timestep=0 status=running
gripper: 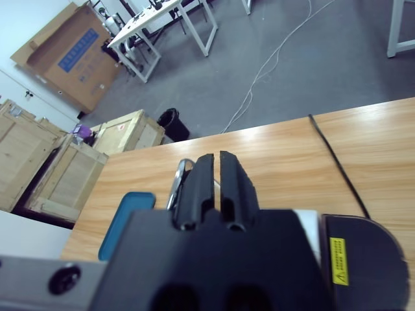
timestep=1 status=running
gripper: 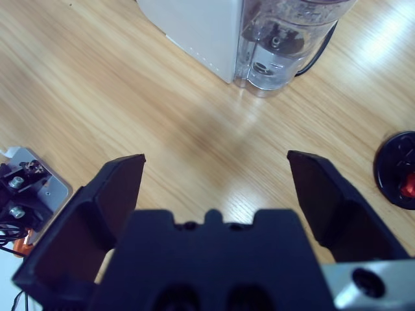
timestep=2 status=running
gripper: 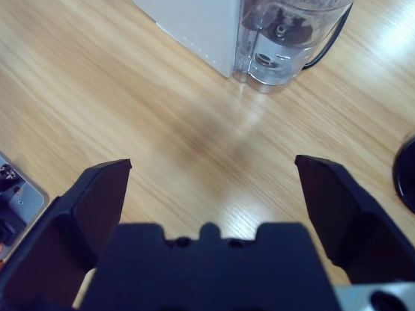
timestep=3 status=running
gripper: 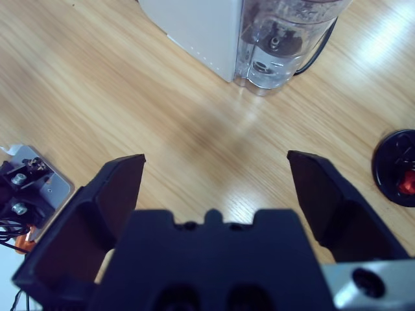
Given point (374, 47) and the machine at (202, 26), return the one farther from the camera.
Point (374, 47), I'd say.
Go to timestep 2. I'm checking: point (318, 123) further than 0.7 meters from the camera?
No.
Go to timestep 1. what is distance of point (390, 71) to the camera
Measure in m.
Around 0.28 meters.
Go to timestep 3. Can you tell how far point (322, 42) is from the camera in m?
Point (322, 42) sits about 0.29 meters away.
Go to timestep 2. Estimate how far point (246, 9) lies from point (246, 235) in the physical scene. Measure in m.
~0.24 meters
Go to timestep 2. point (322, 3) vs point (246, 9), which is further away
Point (246, 9) is further away.
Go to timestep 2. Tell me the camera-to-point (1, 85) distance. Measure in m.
I'd estimate 0.32 meters.
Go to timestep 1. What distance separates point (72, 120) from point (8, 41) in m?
roughly 0.20 meters
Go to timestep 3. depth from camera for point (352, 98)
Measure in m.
Point (352, 98) sits about 0.28 meters away.
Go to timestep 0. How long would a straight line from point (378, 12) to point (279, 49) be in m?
I'd say 0.83 meters.
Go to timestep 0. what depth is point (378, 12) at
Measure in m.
About 1.53 meters.
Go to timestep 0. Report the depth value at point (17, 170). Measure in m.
Estimated at 0.80 meters.
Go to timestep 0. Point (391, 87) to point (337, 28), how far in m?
0.87 meters
